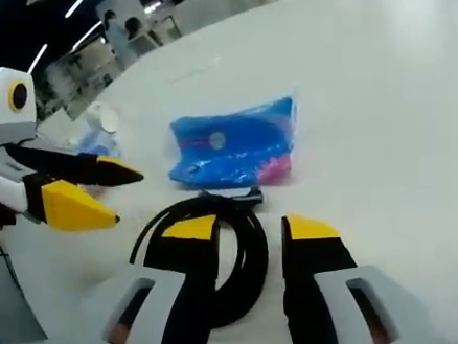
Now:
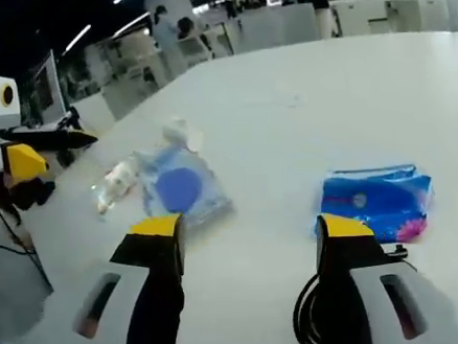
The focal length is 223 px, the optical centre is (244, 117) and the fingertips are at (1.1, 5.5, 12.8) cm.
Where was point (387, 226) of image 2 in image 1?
[245, 166]
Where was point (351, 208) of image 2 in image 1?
[211, 151]
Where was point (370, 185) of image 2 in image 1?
[226, 121]
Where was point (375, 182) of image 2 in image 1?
[231, 117]
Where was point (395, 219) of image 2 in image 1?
[258, 157]
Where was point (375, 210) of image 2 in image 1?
[236, 150]
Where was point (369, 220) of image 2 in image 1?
[227, 161]
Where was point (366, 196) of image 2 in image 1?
[224, 134]
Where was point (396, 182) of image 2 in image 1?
[256, 113]
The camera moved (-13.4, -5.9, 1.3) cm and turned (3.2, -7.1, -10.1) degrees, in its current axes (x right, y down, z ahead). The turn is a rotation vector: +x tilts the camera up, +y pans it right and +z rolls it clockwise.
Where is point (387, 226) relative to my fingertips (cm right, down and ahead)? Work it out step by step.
In image 1: (245, 166)
Lens distortion: too large to triangulate
Estimated depth ≈ 17.9 cm
Right of the camera ≈ 15.1 cm
Down from the camera ≈ 11.5 cm
From the fingertips = (right, down, depth) − fingertips = (15.1, 11.5, 17.9) − (1.1, 5.5, 12.8) = (14.0, 6.0, 5.1) cm
Between the fingers? no
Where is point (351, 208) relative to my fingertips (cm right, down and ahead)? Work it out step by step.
In image 1: (211, 151)
Lens distortion: too large to triangulate
Estimated depth ≈ 21.4 cm
Right of the camera ≈ 12.0 cm
Down from the camera ≈ 10.2 cm
From the fingertips = (right, down, depth) − fingertips = (12.0, 10.2, 21.4) − (1.1, 5.5, 12.8) = (10.9, 4.7, 8.6) cm
Between the fingers? no
